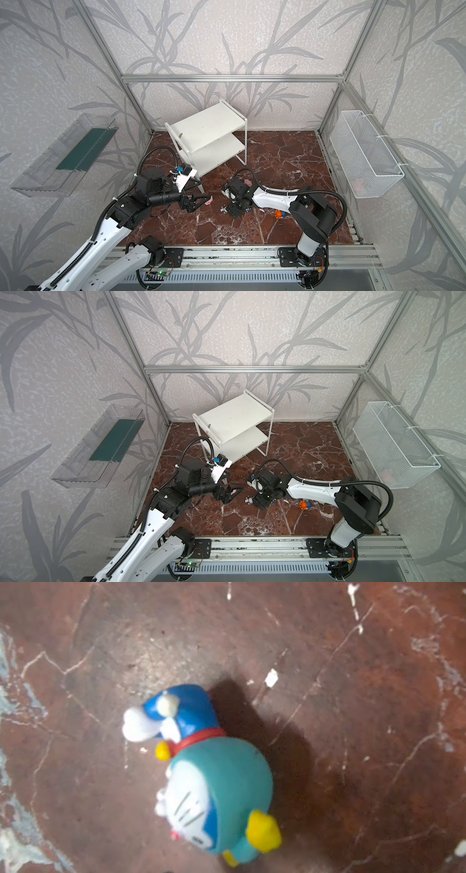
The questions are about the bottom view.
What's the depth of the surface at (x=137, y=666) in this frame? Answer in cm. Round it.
12
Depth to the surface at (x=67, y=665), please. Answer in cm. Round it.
13
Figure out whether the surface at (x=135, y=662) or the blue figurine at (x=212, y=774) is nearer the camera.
blue figurine at (x=212, y=774)
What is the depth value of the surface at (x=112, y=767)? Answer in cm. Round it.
13
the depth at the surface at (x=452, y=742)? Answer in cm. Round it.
9
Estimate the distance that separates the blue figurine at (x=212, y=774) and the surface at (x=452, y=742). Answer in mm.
67
